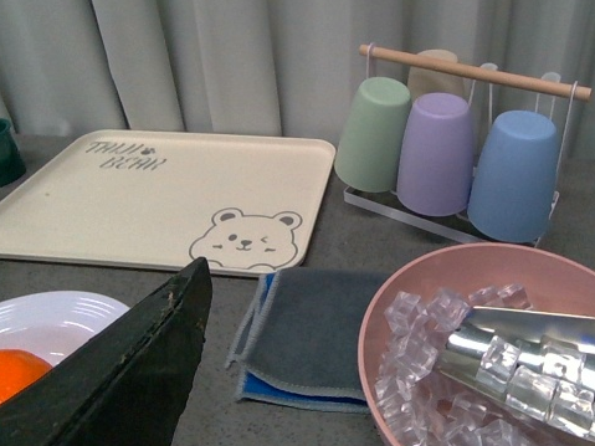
Is the plate @ (46, 324)'s pixel x-coordinate less than half the image width?
yes
Which direction, left or right, would a camera pan that heads toward the orange @ (3, 372)?
left
